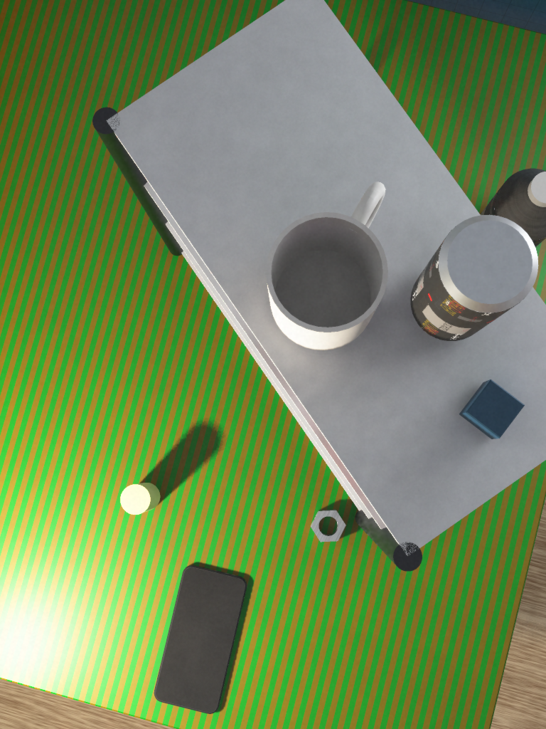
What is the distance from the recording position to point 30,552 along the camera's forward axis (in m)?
1.030

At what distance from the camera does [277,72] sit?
0.660 metres

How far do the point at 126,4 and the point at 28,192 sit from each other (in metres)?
0.241

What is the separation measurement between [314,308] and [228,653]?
506mm

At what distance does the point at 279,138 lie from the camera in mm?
655

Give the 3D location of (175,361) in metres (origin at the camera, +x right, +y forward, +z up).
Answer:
(-0.106, 1.046, 0.003)

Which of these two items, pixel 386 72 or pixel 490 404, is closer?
pixel 490 404

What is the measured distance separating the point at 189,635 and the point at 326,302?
508mm

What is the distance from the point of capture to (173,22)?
1.083 m

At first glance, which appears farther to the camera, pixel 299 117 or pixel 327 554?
pixel 327 554

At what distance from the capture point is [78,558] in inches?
40.48

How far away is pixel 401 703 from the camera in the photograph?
1.006 m

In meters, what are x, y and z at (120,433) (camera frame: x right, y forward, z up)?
(-0.165, 1.040, -0.074)

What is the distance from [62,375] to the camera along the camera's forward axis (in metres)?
1.047

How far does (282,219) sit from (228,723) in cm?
59.7

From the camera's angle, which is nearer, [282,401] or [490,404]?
[490,404]

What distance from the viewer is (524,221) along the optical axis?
91.5 centimetres
